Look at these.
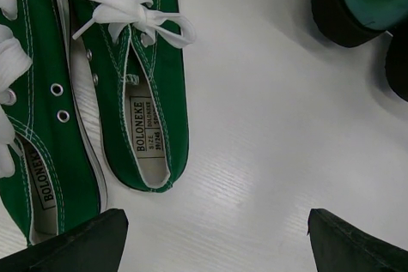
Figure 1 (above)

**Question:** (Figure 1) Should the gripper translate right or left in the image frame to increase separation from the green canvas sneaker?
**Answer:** Right

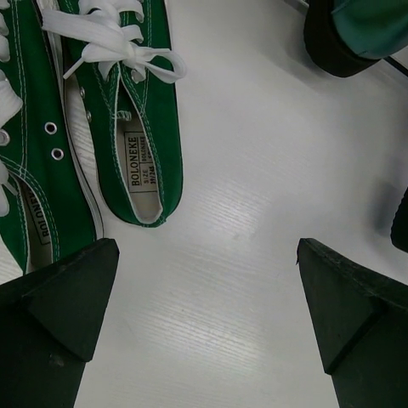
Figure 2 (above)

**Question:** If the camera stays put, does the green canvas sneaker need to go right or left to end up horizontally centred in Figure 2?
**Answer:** Right

